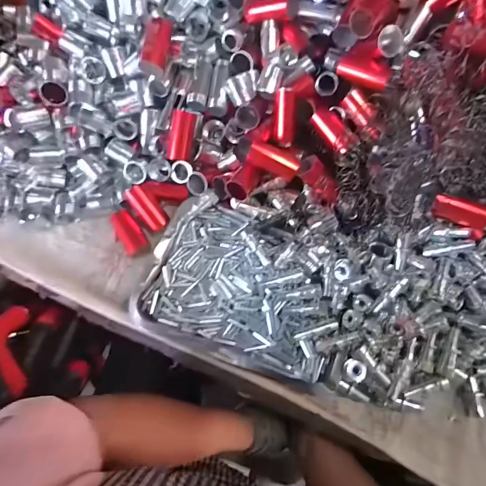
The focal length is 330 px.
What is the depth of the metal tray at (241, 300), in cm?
39.5
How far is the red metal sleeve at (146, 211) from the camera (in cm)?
43.1
